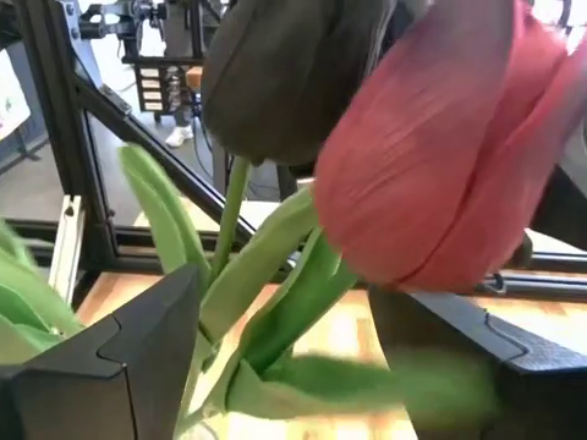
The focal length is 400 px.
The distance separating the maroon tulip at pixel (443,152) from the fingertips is 56 mm.
